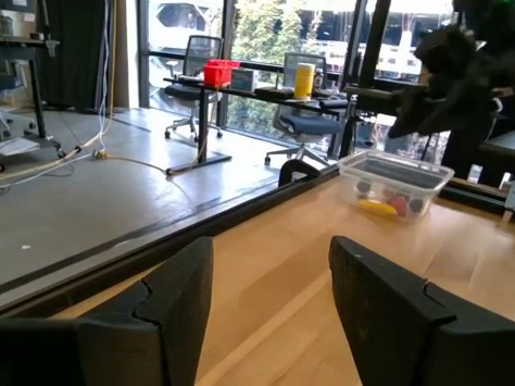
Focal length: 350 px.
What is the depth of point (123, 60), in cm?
465.3
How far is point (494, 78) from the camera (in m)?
0.397
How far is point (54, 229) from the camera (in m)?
2.035
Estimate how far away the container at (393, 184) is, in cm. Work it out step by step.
True span ≈ 15.2 cm
Edge pixels: (340, 173), (436, 196)
Span in the image = √((436 − 340)² + (196 − 173)²) = 99 px
Distance from the camera = focal length × true span ÷ span in the image = 350 × 15.2 ÷ 99 = 53.7 cm
